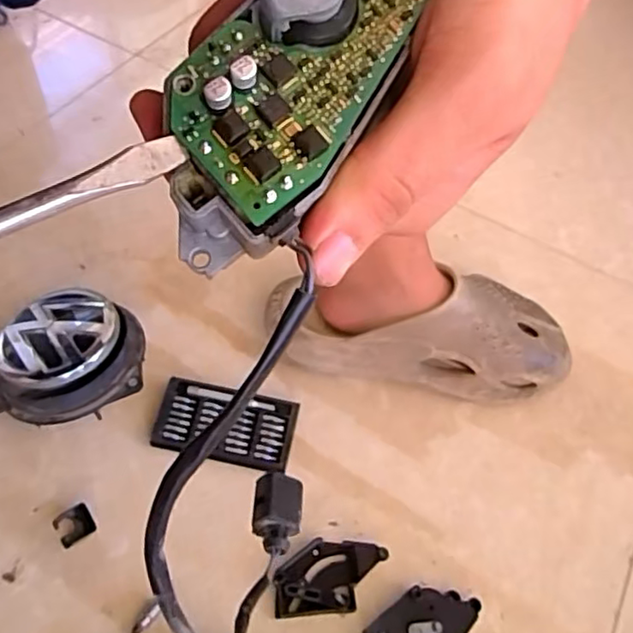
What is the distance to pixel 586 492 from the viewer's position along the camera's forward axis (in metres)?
0.581

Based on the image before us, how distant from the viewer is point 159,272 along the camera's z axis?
677 millimetres

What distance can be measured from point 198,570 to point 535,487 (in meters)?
0.304

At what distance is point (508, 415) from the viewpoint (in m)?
0.614

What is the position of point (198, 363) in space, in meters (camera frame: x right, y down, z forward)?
(-0.118, 0.045, 0.621)

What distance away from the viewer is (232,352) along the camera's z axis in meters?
0.629

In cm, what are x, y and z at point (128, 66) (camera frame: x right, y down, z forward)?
(-26.9, -35.8, 86.6)

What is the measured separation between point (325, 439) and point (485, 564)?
171 mm

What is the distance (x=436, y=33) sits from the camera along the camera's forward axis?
14.4 cm

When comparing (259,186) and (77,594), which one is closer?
(259,186)

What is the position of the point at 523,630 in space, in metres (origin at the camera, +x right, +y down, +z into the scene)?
(0.163, 0.248, 0.514)

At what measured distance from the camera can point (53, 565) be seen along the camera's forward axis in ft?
1.665

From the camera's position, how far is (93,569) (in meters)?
0.508

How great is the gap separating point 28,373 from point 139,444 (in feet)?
0.374

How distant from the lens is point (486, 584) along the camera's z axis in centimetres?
53.0

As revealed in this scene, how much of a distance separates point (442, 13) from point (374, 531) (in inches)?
18.97

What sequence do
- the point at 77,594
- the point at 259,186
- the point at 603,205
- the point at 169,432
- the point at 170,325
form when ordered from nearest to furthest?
the point at 259,186 → the point at 77,594 → the point at 169,432 → the point at 170,325 → the point at 603,205

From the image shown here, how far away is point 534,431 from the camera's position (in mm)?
610

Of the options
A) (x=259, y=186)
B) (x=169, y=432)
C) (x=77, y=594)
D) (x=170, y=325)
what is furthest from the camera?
(x=170, y=325)

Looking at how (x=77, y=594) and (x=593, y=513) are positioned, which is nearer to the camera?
(x=77, y=594)

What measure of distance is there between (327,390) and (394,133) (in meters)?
0.490

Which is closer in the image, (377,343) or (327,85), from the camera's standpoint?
(327,85)

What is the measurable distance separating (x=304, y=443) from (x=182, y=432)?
111 mm
